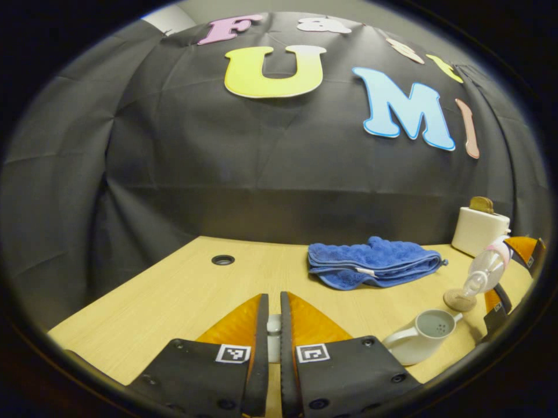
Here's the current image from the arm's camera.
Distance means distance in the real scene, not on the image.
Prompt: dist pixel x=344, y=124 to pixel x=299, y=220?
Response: roughly 33.7 cm

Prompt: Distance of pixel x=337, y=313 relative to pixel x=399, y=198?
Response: The distance is about 40.8 cm.

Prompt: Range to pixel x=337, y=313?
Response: The depth is 24.1 cm.

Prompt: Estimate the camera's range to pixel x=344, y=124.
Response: I'd say 44.7 cm.

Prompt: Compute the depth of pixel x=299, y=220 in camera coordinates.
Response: I'd estimate 51.4 cm.

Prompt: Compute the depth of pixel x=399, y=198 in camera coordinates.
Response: Approximately 46.4 cm.

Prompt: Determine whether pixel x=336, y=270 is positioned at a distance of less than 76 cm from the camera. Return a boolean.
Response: True

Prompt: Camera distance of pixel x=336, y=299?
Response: Close to 28.3 cm.

